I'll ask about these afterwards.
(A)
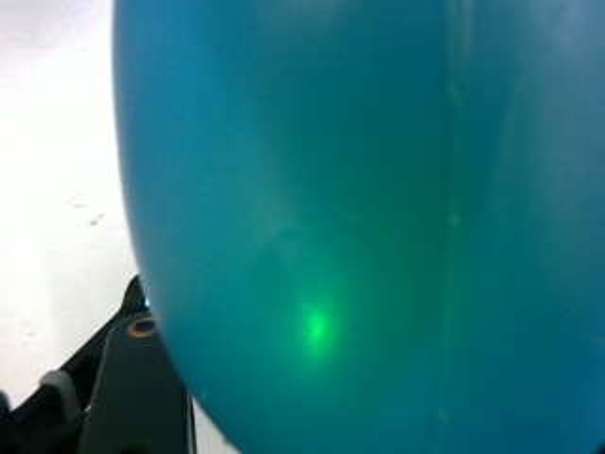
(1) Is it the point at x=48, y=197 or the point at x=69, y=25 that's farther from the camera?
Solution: point at x=69, y=25
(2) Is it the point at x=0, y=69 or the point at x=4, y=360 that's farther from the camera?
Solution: point at x=0, y=69
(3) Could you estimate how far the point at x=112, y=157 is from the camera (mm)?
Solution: 230
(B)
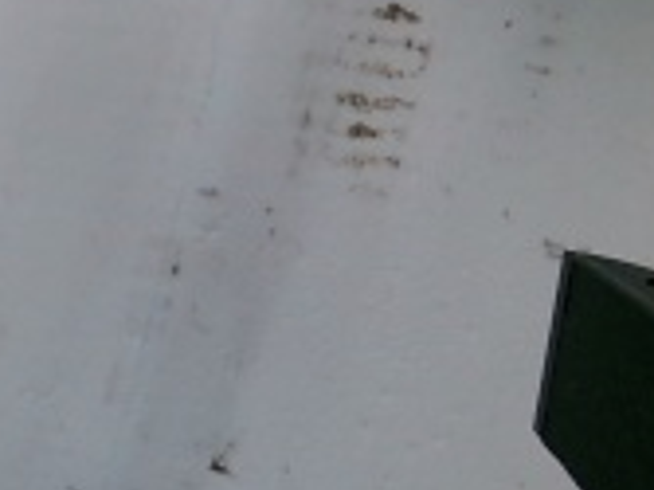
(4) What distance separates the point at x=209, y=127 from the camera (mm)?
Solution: 326
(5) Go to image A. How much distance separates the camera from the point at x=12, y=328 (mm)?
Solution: 190
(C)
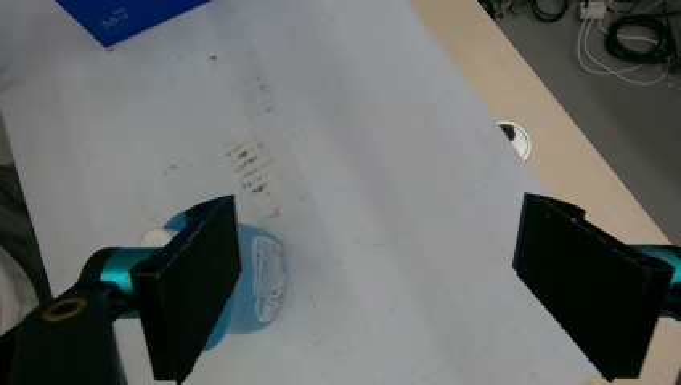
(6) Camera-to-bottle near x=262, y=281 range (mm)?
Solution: 271
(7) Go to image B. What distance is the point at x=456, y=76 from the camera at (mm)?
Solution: 328
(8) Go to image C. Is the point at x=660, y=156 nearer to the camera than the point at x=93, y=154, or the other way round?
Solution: point at x=93, y=154
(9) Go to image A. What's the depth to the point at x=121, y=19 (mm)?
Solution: 277
